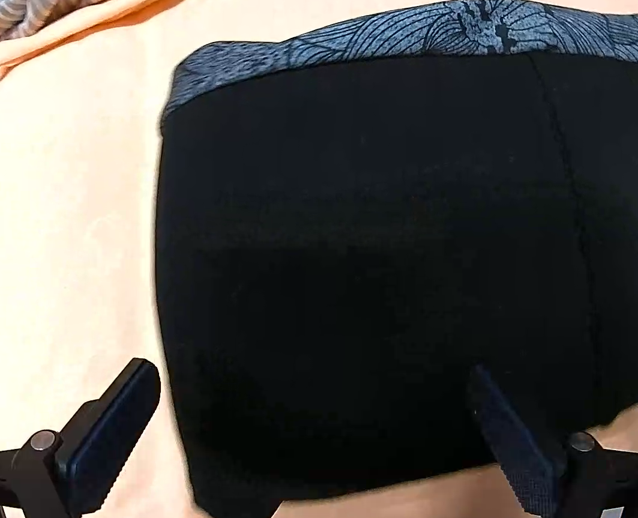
Need depth of the point at <480, 8> from the camera.
Answer: 12.3 centimetres
Depth order question: does the point at <151, 439> come after the point at <575, 359> going away from the camera?
Answer: Yes
What's the camera depth reading for the point at <355, 427>?
Answer: 12.0 centimetres
Checking: how far is the point at <285, 213> from my camera right now?
Answer: 12.8 centimetres
Report the depth value at the point at <355, 37>.
Answer: 12.5 centimetres
Range to the point at <359, 174>?
Answer: 12.6 centimetres
Roughly how far is the point at <151, 439> from the point at <480, 8> in the actual scene?
Answer: 29.5 centimetres
